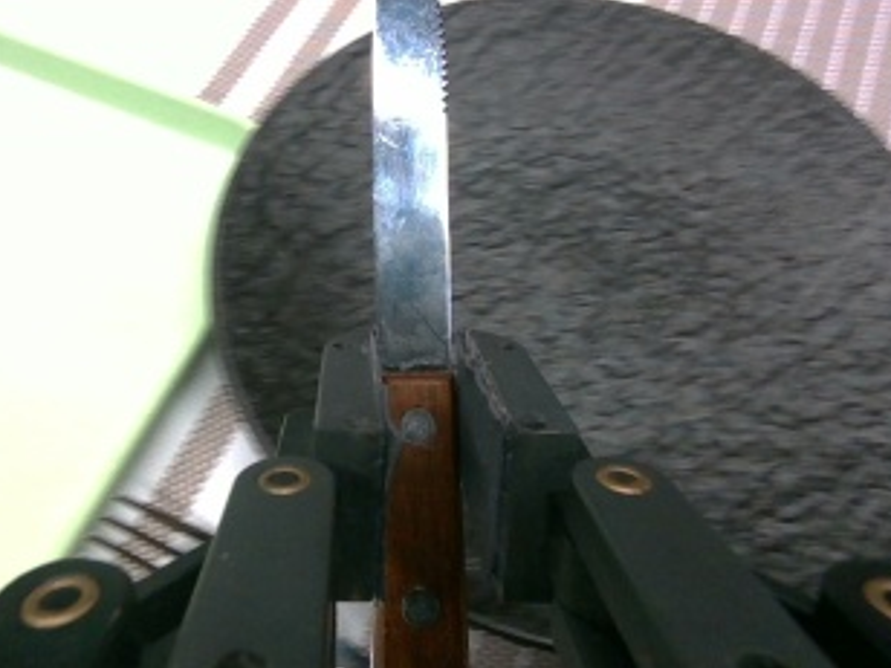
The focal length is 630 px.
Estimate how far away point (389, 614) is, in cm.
8.3
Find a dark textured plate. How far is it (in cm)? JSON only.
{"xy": [701, 250], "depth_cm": 19.1}
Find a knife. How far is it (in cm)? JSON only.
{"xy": [420, 654], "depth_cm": 8.1}
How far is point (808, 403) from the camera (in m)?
0.17
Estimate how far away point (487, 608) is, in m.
0.13
